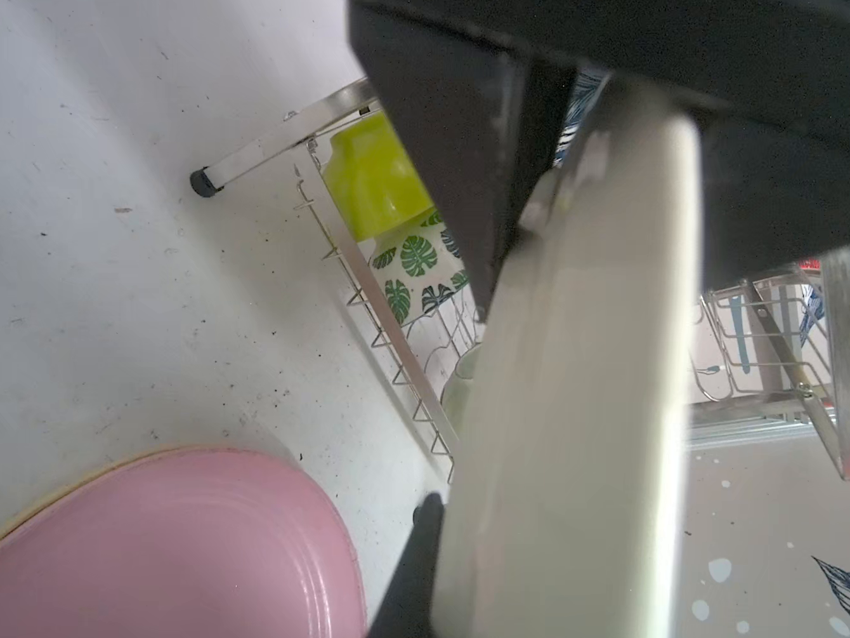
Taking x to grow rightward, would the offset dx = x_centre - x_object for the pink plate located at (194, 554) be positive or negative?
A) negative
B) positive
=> B
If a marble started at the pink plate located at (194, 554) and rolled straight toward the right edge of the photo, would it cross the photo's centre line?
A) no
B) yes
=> B
